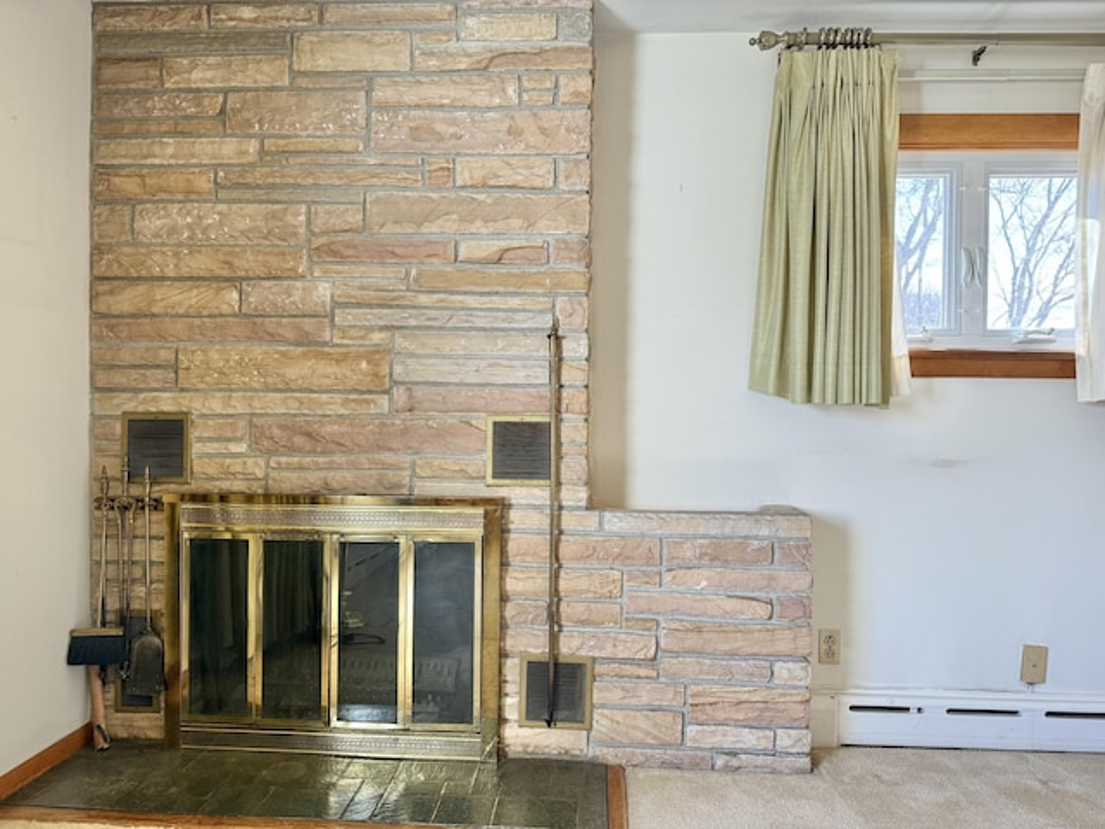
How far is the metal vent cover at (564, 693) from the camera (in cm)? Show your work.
Endpoints: (562, 657), (562, 729)
Physical size ≈ 22.3 cm
Size in pixels = 729 - 657 = 72 px
Focal length ≈ 740 px
Depth = focal length · physical size / size in pixels = 740 · 22.3 / 72 = 229.2 cm
